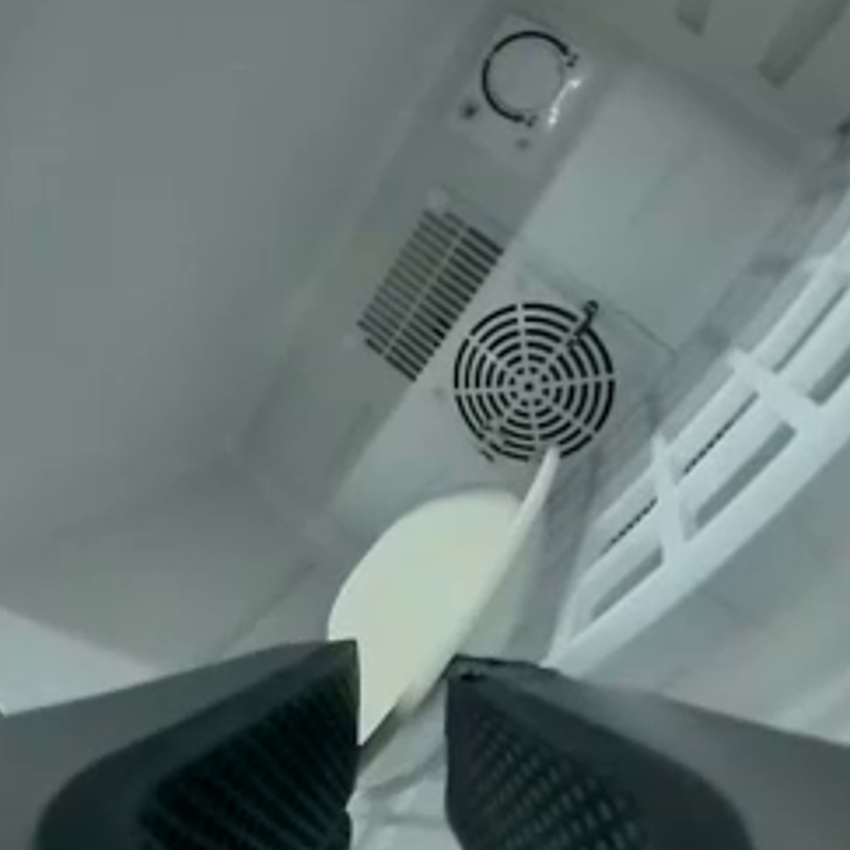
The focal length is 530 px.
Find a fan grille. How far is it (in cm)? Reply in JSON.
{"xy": [533, 379], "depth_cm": 25.2}
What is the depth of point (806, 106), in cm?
16.5
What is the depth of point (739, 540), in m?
0.080
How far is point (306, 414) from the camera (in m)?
0.324
